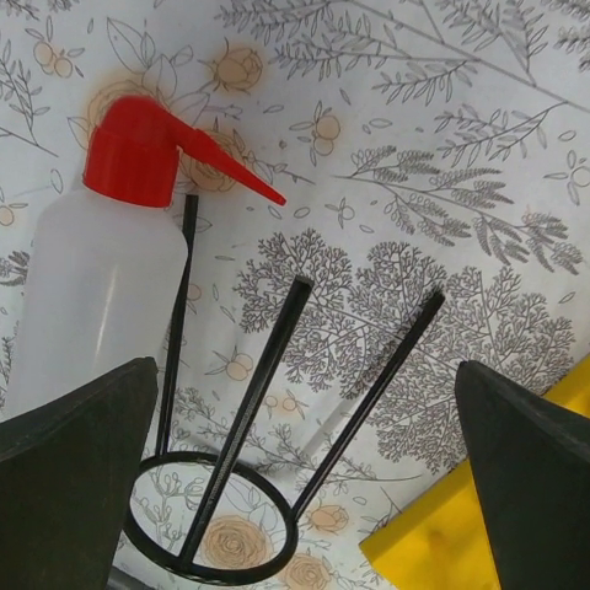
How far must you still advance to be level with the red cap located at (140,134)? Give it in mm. 88
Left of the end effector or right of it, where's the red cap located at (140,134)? left
